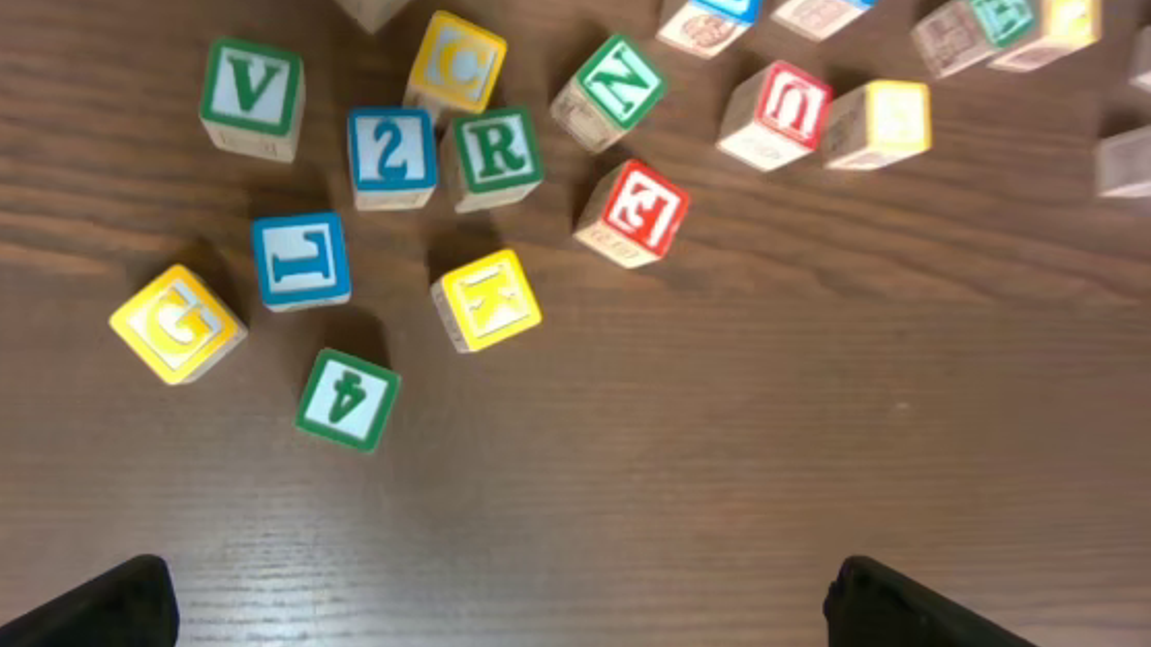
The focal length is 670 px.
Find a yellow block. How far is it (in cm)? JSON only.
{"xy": [459, 58], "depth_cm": 24.7}
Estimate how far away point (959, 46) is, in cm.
31.6
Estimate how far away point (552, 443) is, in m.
0.28
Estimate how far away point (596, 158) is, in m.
0.29
